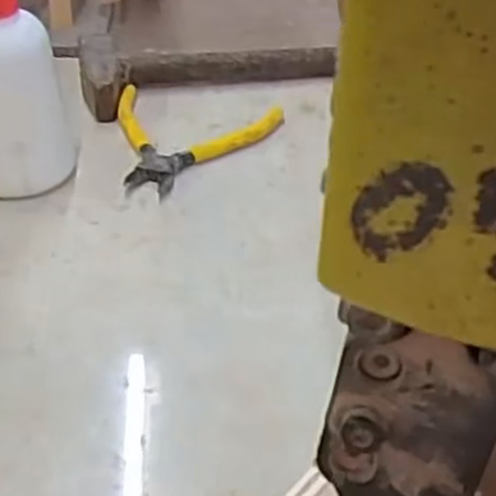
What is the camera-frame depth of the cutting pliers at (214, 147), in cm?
50.6
